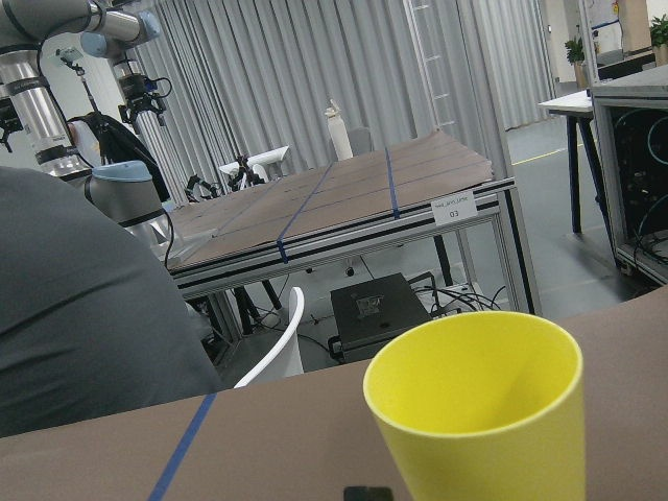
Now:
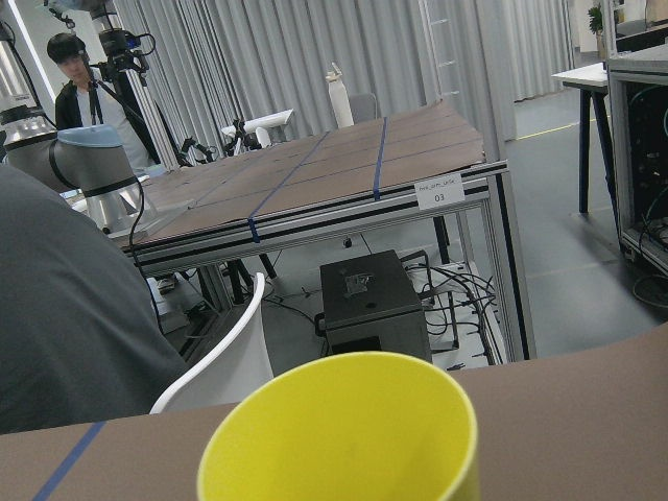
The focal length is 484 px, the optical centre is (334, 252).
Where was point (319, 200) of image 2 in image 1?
[342, 221]
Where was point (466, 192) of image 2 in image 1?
[478, 208]
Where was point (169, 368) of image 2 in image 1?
[216, 377]
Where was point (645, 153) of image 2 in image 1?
[633, 173]
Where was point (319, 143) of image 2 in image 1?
[326, 174]
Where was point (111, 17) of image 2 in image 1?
[131, 63]
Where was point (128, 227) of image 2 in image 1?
[161, 254]
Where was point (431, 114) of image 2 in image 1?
[431, 142]
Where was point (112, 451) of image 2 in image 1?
[232, 411]
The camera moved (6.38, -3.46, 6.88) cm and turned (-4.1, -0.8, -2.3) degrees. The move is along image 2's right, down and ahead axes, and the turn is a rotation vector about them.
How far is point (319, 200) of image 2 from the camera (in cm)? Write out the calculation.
In image 1: (342, 221)
Lens distortion: small
With the camera's turn undone = (342, 221) rotated by (4.1, 0.8, 2.3) degrees = (351, 186)
Disparity in x = 351 - 319 = 32 px
Pixels from centre = 351 - 334 = 17 px
Depth = (focal length * move right - pixels from centre * move ahead) / disparity = (484 * 6.38 - 17 * 6.88) / 32 = (3087.92 - 116.96) / 32 = 2970.96 / 32 = 92.8 cm
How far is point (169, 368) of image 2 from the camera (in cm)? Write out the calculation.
In image 1: (216, 377)
Lens distortion: small
With the camera's turn undone = (216, 377) rotated by (4.1, 0.8, 2.3) degrees = (221, 336)
Disparity in x = 221 - 169 = 52 px
Pixels from centre = 221 - 334 = -113 px
Depth = (focal length * move right - pixels from centre * move ahead) / disparity = (484 * 6.38 - (-113) * 6.88) / 52 = (3087.92 - (-777.44)) / 52 = 3865.36 / 52 = 74.3 cm
